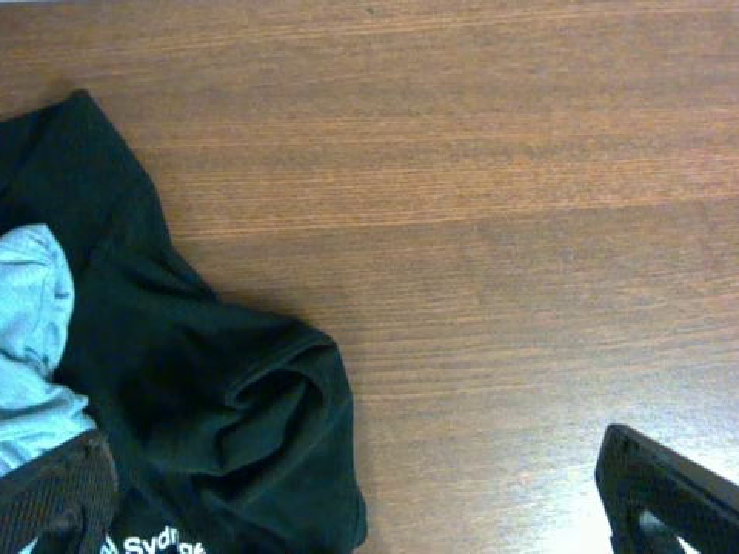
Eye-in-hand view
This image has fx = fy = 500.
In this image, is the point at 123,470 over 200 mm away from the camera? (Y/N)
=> Y
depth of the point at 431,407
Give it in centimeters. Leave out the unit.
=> 29.8
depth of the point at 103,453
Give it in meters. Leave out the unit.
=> 0.091
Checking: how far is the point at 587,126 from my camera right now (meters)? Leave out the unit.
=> 0.317
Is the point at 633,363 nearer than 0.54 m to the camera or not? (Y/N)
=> Y
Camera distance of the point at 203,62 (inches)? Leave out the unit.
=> 11.6
